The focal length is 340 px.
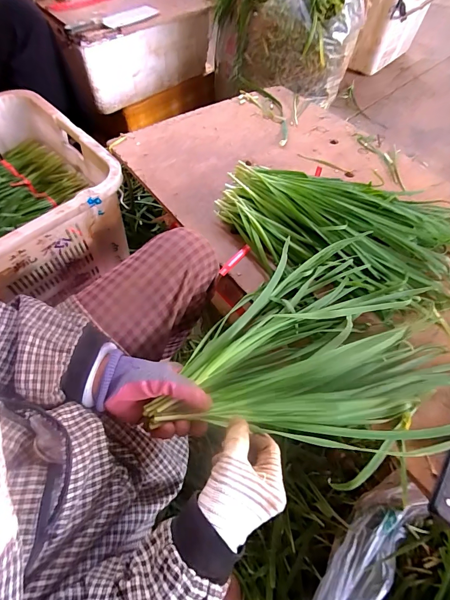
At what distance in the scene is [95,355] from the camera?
382mm

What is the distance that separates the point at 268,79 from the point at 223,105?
0.244 m

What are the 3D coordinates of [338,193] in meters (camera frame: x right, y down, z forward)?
(0.186, -0.177, 0.548)

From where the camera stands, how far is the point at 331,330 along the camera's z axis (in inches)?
18.85

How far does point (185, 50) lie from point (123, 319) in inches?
42.79

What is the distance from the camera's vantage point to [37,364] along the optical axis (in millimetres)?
344

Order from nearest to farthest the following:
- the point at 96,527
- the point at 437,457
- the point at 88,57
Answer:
the point at 96,527 < the point at 437,457 < the point at 88,57

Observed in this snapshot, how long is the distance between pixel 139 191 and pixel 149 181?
318mm

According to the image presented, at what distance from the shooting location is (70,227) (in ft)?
2.187

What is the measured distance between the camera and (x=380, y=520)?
0.489m

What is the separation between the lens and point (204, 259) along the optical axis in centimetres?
48.6

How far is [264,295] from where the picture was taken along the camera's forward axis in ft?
1.585

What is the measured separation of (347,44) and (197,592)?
1.136m

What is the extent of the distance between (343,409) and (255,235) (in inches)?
11.23

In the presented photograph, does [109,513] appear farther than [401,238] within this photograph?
No

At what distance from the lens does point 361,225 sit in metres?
0.545

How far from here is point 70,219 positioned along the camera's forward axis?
2.062 ft

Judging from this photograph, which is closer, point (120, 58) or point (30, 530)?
point (30, 530)

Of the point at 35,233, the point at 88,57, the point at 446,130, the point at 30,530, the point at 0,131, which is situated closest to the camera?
the point at 30,530

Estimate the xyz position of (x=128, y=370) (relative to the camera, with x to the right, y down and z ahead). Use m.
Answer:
(-0.108, 0.078, 0.386)

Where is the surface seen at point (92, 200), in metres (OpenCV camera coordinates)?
(-0.253, -0.193, 0.633)

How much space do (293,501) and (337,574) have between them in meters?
0.122

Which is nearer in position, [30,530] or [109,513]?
[30,530]
